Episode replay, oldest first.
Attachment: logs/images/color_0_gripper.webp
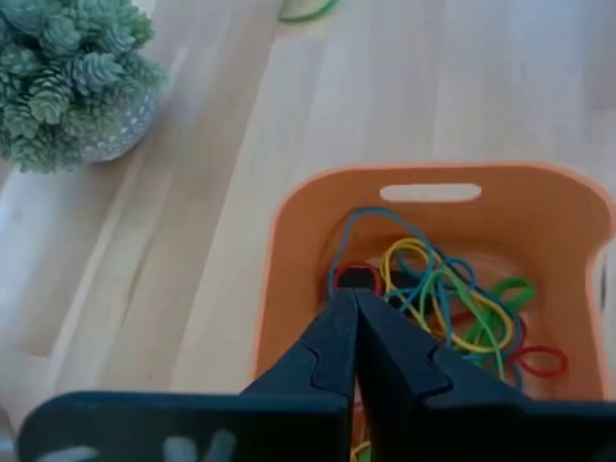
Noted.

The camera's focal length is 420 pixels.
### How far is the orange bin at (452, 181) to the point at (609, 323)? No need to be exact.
roughly 12 cm

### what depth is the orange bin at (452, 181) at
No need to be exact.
roughly 19 cm

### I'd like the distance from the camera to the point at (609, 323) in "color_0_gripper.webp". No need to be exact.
roughly 22 cm

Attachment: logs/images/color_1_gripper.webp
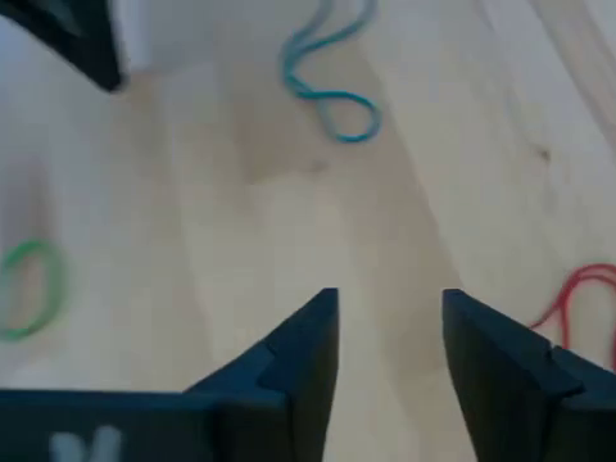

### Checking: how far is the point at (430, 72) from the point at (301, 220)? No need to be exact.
roughly 11 cm

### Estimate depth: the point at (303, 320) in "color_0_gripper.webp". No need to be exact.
roughly 22 cm

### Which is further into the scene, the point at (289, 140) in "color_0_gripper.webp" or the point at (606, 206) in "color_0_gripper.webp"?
the point at (289, 140) in "color_0_gripper.webp"

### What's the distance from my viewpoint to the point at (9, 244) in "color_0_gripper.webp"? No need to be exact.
roughly 32 cm

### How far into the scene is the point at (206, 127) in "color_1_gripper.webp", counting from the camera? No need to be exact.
roughly 27 cm

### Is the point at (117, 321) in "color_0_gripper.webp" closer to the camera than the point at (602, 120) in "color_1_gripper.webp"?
no

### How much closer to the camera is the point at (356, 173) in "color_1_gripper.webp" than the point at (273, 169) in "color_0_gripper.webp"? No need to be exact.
7 cm

